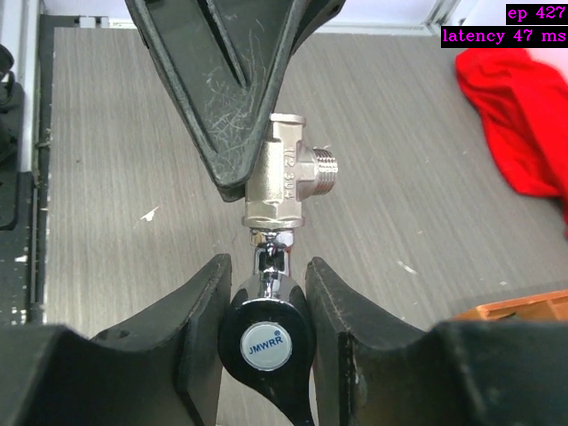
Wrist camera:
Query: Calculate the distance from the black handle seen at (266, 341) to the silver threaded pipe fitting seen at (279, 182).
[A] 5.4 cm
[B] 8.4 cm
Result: A
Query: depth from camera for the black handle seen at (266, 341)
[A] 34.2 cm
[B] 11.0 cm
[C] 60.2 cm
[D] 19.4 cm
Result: B
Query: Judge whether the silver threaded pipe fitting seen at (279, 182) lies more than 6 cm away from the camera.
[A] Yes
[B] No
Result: A
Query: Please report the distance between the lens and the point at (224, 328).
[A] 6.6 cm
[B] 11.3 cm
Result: B
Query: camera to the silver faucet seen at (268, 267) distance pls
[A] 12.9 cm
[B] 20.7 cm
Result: A
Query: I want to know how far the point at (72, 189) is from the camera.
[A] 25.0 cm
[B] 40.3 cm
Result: B
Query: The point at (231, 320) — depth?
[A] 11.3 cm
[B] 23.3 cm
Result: A
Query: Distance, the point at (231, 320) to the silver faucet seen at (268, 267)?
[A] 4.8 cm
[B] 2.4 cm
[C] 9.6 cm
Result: B
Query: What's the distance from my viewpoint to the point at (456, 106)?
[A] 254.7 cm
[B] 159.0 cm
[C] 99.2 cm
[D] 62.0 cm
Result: D
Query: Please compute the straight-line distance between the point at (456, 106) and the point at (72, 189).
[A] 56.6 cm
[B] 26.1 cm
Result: A
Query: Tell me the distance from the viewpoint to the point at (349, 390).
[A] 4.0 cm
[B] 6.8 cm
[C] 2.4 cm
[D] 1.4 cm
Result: B
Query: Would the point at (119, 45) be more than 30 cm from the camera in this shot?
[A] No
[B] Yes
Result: B
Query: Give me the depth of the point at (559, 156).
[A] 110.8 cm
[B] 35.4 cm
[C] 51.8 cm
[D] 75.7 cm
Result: C
